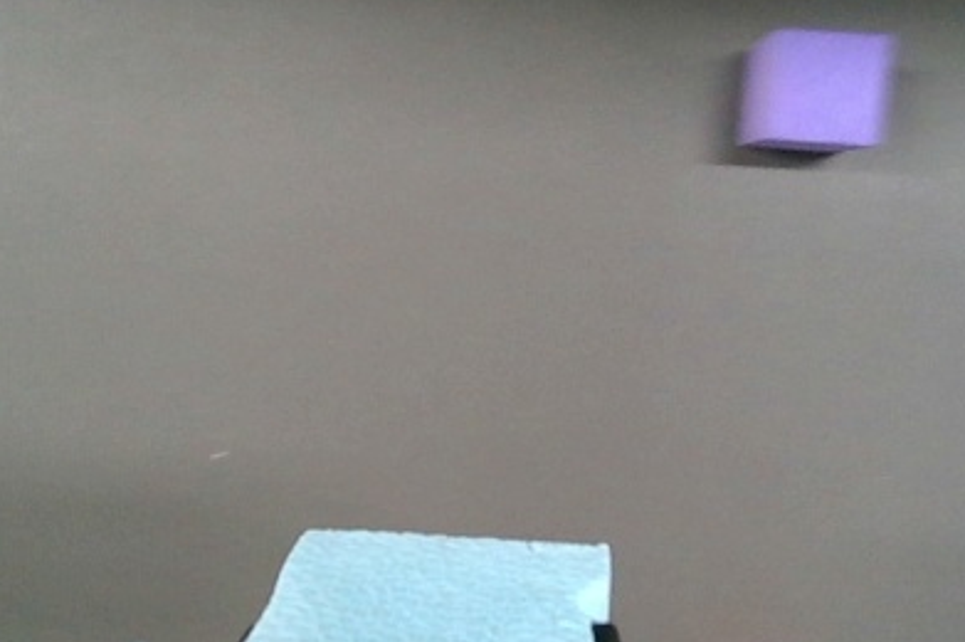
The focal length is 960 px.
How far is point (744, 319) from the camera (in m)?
0.601
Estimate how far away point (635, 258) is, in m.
0.599
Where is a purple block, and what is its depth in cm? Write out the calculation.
Position in the image: (815, 95)
Edge pixels: (811, 152), (822, 34)
Size in pixels = sqrt((822 - 811)^2 + (152 - 34)^2) = 119 px
Real size ≈ 6.4 cm
Distance = focal length * real size / size in pixels = 960 * 6.4 / 119 = 51.6 cm
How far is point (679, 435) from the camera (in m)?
0.613
